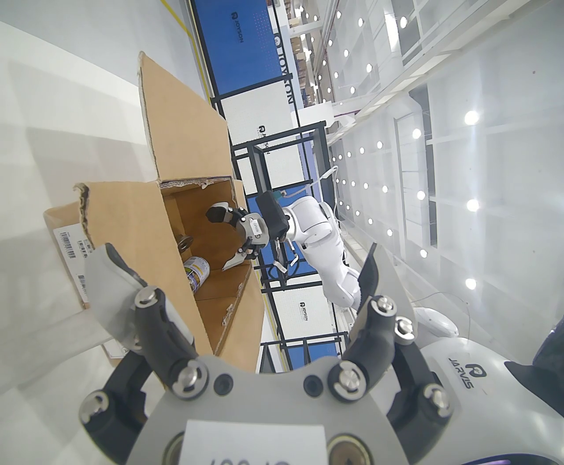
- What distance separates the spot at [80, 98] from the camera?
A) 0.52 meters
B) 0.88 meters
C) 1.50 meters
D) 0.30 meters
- D
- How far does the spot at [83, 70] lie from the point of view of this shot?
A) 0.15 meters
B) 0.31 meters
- B
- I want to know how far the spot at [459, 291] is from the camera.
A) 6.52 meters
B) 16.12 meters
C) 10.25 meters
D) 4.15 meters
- D
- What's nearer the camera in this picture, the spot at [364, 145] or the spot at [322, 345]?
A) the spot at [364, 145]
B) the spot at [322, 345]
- B
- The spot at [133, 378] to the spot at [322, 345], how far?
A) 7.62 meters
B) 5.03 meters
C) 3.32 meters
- C
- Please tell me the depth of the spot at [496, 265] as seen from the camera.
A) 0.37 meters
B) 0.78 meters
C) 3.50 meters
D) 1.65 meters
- C
